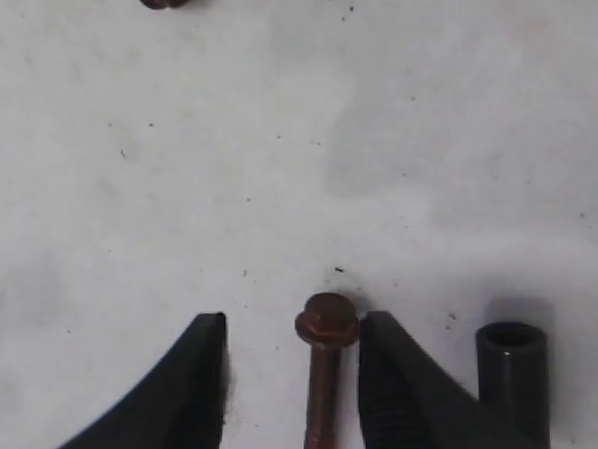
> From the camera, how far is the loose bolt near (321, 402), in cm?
18 centimetres
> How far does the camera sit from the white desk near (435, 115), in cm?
16 centimetres
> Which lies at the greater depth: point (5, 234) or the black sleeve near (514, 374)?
point (5, 234)
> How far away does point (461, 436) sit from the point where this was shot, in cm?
7 centimetres
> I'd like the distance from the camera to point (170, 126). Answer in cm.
19 centimetres
